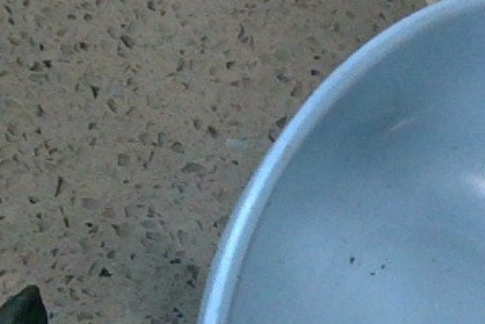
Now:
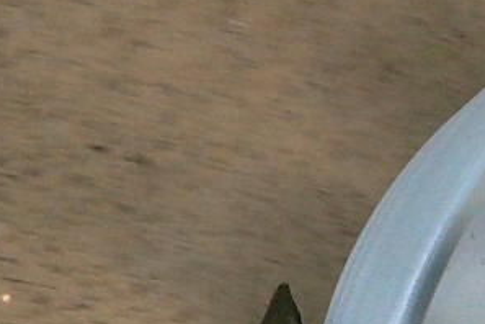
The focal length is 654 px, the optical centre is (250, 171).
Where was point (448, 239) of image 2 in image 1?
moved
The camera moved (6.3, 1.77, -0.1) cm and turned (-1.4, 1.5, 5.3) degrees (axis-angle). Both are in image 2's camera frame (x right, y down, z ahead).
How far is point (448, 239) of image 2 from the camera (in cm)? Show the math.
Same point in image 1: it moved, so can't triangulate
Depth ~ 6.8 cm
